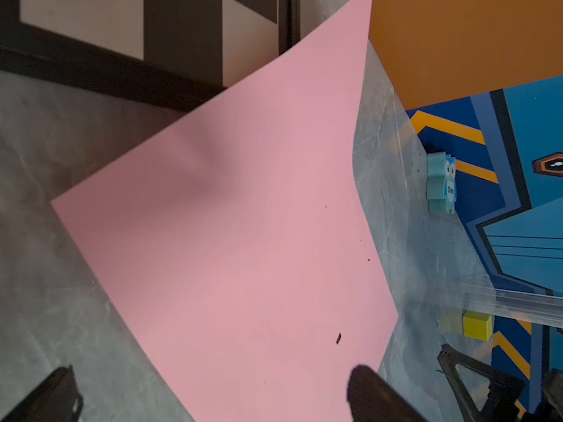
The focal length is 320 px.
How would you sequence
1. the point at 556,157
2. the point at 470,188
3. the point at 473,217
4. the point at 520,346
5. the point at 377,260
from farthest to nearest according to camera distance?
the point at 520,346 → the point at 473,217 → the point at 470,188 → the point at 556,157 → the point at 377,260

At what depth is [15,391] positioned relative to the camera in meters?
0.097

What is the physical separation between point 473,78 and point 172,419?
0.386 m

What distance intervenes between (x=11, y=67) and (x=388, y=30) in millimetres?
328

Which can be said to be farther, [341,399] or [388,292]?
[388,292]

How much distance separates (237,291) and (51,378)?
113 millimetres

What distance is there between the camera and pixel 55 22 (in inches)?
3.00

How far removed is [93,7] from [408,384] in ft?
1.405

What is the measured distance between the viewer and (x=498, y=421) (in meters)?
0.337

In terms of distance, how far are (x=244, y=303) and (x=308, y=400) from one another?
0.099 metres

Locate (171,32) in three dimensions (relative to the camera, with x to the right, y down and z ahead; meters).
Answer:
(-0.039, -0.060, 0.106)

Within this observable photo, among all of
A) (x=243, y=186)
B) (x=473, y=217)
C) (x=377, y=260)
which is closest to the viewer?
(x=243, y=186)

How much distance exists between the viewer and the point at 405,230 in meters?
0.382

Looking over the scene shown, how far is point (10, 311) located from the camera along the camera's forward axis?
0.312 feet

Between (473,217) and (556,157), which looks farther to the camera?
(473,217)

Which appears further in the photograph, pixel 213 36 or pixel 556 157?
pixel 556 157

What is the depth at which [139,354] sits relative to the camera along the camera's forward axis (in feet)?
0.440

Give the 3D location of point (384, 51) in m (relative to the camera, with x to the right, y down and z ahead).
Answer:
(0.101, -0.154, 0.351)

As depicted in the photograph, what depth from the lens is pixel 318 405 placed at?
24.9 centimetres

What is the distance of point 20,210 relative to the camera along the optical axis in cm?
9.7

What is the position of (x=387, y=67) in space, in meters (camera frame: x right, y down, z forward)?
(0.108, -0.145, 0.368)

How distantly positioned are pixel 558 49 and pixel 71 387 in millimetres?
411

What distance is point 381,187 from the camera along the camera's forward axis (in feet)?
1.098
